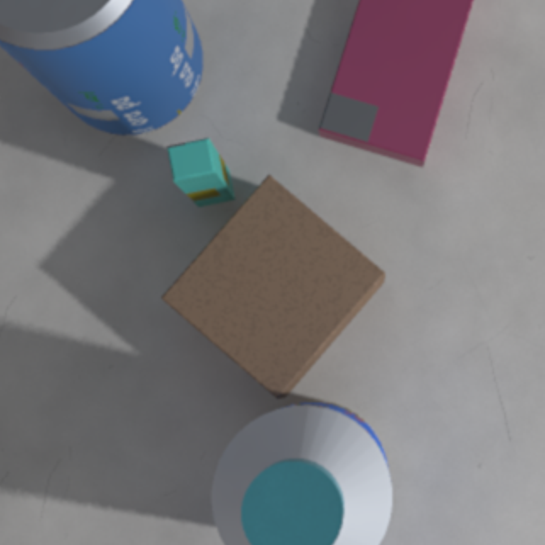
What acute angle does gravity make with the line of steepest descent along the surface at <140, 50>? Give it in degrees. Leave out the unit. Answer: 0
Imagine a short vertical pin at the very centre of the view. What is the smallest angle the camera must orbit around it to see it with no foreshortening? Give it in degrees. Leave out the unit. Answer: 82
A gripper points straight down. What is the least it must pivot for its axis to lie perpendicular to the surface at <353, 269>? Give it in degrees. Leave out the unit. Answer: 0
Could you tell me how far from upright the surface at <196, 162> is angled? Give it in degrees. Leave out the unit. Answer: 90
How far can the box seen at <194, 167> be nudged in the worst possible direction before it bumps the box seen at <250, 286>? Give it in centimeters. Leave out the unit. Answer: 1
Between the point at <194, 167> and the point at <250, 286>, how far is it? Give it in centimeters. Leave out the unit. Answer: 5
